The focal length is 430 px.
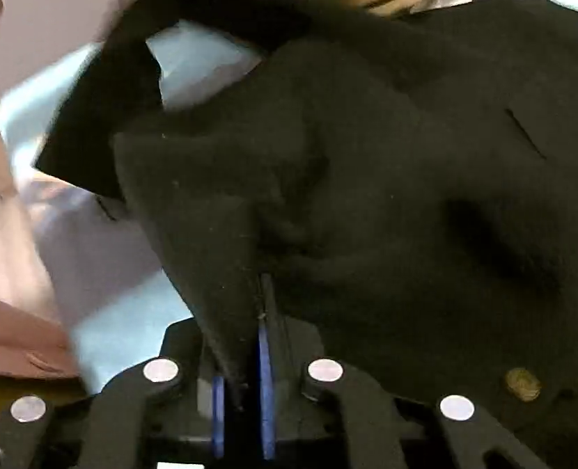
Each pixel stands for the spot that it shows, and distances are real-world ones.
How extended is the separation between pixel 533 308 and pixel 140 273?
0.727ft

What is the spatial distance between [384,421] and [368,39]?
0.266m

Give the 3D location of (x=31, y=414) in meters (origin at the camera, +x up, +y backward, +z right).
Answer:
(-0.034, -0.063, -0.045)

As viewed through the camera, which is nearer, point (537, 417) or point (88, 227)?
point (537, 417)

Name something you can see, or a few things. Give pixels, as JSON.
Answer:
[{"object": "coat", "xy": [478, 183]}]

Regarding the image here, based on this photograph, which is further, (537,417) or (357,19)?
(357,19)

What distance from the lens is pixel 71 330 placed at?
245 mm

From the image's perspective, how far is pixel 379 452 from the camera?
0.062m

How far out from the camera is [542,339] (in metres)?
0.157

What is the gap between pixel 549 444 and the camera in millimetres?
131

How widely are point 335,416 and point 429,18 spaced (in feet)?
1.081

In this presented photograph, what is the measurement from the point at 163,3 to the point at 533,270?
295 mm

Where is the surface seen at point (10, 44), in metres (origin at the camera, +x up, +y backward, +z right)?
(0.652, -1.178, -0.972)

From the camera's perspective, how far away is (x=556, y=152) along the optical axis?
209 mm

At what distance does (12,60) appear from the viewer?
122.4 centimetres

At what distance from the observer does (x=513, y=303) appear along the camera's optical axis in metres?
0.172

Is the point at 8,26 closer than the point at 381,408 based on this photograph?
No

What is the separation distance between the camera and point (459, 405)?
0.073m
